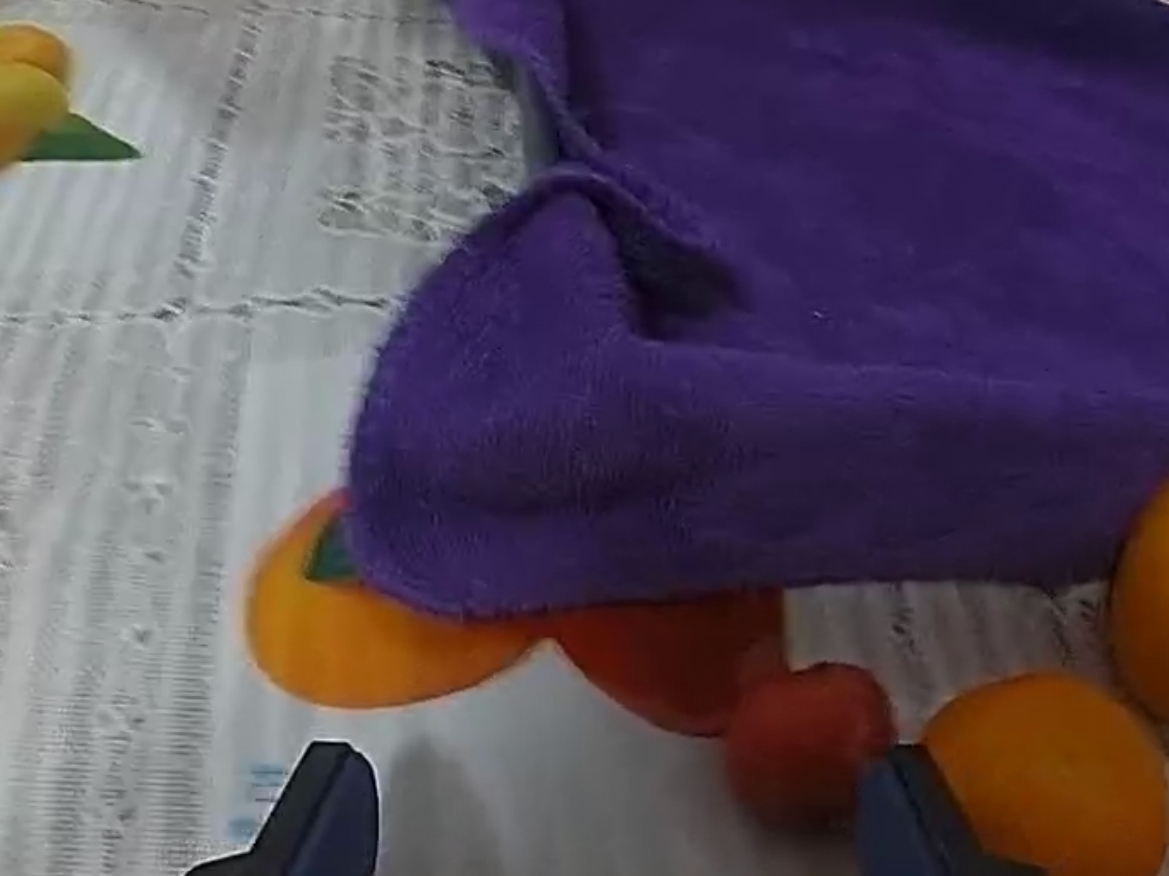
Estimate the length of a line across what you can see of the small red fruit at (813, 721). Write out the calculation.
Physical size ≈ 2.4 cm
Edges: (756, 818), (848, 665)
Size in pixels = √((848 − 756)² + (818 − 665)²) = 179 px
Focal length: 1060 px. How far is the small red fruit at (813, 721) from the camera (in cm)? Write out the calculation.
Depth = focal length × physical size ÷ size in pixels = 1060 × 2.4 ÷ 179 = 14.2 cm
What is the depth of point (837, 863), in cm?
14.0
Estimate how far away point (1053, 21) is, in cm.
30.6
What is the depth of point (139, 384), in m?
0.168
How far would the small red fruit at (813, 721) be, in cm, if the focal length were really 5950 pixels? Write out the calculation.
Depth = focal length × physical size ÷ size in pixels = 5950 × 2.4 ÷ 179 = 79.8 cm
